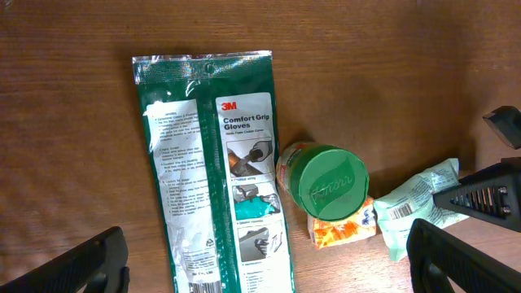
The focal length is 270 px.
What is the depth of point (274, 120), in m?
0.294
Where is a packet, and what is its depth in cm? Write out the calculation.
Pixel: (207, 97)
Endpoints: (155, 180), (274, 168)
Size in pixels = √((274 - 155)² + (180 - 168)²) = 120 px
Real size ≈ 12.4 cm
Depth = focal length · real size / size in pixels = 270 · 12.4 / 120 = 27.9 cm
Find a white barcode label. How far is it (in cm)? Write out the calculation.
Pixel: (402, 211)
Endpoints: (391, 216), (410, 207)
Size in pixels = √((410 - 391)² + (216 - 207)²) = 21 px
Real size ≈ 2.5 cm
Depth = focal length · real size / size in pixels = 270 · 2.5 / 21 = 32.1 cm
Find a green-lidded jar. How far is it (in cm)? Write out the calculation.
Pixel: (322, 175)
Endpoints: (310, 214), (333, 146)
Size in pixels = √((333 - 310)² + (214 - 146)²) = 72 px
Real size ≈ 6.1 cm
Depth = focal length · real size / size in pixels = 270 · 6.1 / 72 = 22.9 cm
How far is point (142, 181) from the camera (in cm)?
28.1
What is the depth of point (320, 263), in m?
0.326
